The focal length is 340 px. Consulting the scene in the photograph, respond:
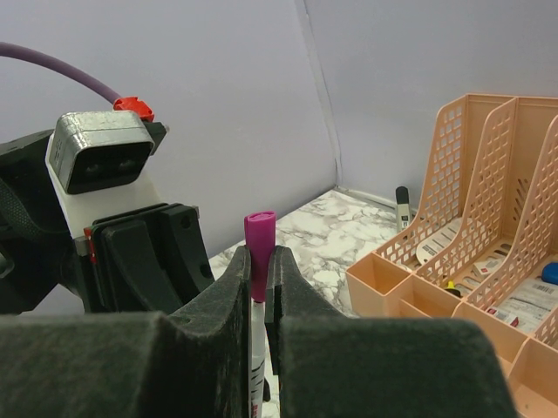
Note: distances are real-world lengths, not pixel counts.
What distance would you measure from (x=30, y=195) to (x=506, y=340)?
0.505 m

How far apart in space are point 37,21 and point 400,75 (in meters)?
0.645

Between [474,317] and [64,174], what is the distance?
473 millimetres

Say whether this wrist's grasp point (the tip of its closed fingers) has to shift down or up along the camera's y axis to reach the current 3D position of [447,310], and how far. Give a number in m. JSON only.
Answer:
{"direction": "down", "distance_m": 0.120}

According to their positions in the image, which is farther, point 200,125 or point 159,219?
point 200,125

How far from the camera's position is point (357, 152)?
0.891m

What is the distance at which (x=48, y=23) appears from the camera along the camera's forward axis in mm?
555

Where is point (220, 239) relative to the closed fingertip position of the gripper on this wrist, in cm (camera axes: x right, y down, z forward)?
(-14.3, 5.2, 70.6)

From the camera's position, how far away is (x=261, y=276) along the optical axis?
4.61 inches

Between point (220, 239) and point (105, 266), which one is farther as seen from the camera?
point (220, 239)

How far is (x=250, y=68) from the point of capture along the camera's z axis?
0.771 m

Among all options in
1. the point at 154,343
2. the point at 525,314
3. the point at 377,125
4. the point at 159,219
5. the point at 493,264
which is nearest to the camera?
the point at 154,343

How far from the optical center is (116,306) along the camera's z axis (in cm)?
18.8

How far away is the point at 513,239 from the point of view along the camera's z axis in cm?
62.7

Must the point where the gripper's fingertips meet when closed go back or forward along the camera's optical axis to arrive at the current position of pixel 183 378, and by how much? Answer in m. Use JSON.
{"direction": "back", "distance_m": 0.110}

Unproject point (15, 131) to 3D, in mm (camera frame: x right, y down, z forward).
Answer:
(-445, -132, 568)

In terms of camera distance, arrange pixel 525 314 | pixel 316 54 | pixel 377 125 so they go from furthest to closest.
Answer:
pixel 316 54
pixel 377 125
pixel 525 314

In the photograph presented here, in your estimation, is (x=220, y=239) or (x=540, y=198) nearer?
(x=540, y=198)

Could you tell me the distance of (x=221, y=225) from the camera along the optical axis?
851 mm

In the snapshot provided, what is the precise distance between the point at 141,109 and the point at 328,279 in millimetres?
530

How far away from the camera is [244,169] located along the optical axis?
839 mm

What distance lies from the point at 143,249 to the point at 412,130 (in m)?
0.664

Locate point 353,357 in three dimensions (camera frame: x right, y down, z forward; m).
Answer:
(0.007, 0.014, 0.032)

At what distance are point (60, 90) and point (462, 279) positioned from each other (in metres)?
0.765

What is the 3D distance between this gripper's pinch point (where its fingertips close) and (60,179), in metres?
0.117

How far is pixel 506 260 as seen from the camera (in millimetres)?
480

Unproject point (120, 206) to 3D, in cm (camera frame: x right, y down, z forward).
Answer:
(-9.5, -0.2, 20.3)
